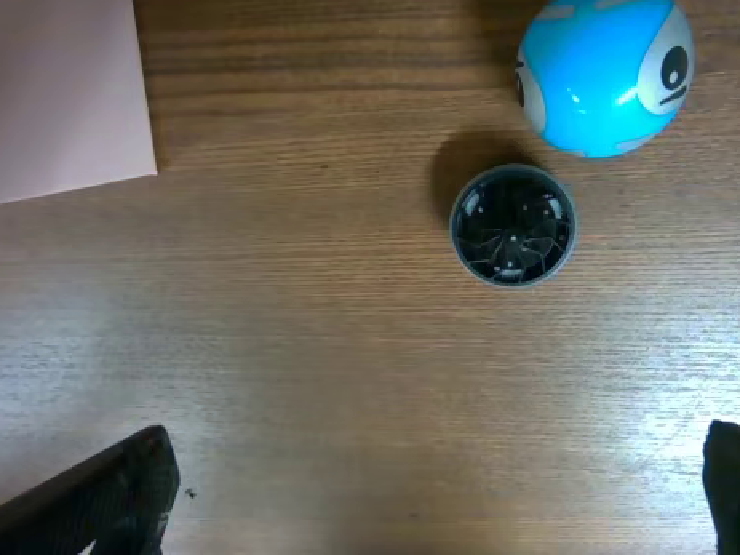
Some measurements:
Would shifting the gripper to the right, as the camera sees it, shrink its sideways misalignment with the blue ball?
yes

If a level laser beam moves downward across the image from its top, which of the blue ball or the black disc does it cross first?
the blue ball

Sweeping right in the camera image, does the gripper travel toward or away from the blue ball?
toward

